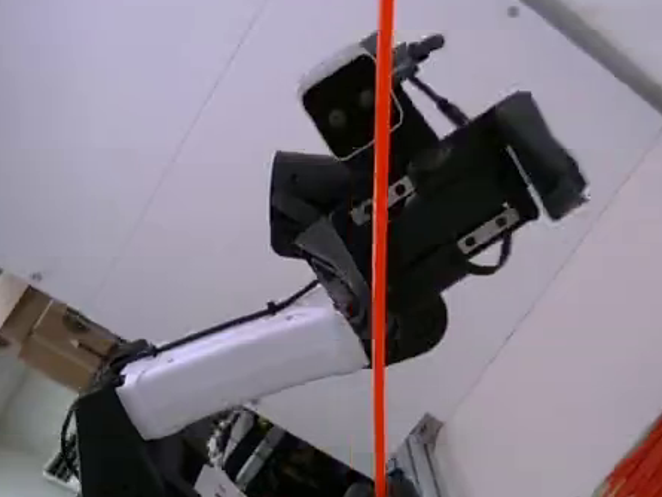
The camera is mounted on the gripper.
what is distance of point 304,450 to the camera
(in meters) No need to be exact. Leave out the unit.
2.08
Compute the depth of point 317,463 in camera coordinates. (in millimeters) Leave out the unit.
2102
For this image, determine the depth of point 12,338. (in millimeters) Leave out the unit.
2800
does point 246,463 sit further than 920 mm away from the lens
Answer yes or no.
Yes
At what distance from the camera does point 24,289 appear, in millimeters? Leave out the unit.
2819
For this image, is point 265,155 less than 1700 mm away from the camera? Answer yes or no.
Yes
